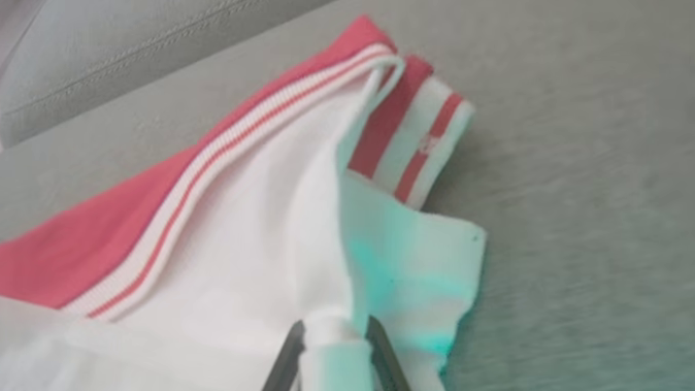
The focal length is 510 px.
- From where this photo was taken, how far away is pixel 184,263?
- Looks like 12.6cm.
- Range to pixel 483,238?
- It's roughly 11.5cm from the lens.
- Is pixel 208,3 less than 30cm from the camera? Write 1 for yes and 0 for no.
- 0
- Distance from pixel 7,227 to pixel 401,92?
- Just about 20.2cm.
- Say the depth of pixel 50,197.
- I'd estimate 23.5cm.
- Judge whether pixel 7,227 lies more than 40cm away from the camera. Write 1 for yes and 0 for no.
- 0
